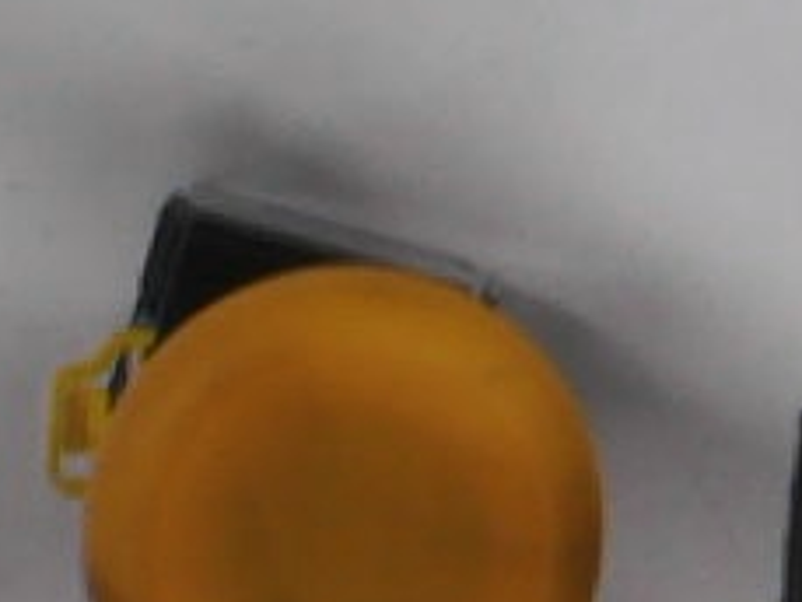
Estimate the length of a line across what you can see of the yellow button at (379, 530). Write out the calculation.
Real size ≈ 3.8 cm
Endpoints: (89, 530), (600, 530)
Apparent size = 600 − 89 = 511 px
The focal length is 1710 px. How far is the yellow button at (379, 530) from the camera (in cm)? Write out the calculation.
Depth = focal length × real size / apparent size = 1710 × 3.8 / 511 = 12.7 cm
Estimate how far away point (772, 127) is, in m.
0.200
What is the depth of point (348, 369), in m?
0.123
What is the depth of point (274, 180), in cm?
19.5
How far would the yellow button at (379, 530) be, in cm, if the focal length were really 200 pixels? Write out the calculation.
Depth = focal length × real size / apparent size = 200 × 3.8 / 511 = 1.5 cm
